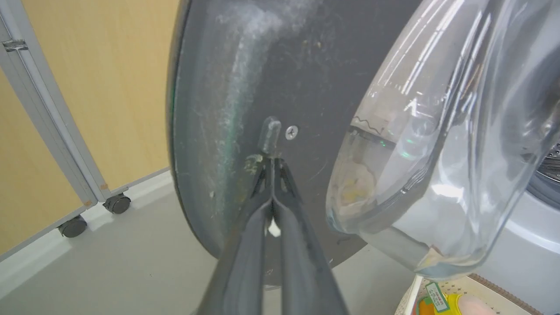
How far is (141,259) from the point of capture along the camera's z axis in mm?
579

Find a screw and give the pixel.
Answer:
[291, 132]

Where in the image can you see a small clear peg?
[271, 133]

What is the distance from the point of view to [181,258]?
585 mm

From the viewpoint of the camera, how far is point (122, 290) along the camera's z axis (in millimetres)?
511

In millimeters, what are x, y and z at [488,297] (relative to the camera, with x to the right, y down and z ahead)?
(429, 295, 397)

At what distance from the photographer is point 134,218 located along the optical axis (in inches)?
27.13

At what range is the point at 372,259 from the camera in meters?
0.597

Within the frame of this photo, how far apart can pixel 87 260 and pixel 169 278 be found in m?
0.238

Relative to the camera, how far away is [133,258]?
578 mm

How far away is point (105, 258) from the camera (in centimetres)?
57.3

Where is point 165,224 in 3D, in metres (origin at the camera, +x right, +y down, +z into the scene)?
(-0.356, 0.232, 0.676)

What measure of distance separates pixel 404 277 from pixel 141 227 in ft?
2.562

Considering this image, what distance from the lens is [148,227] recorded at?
66.6cm

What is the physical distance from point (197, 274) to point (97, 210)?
0.436 m
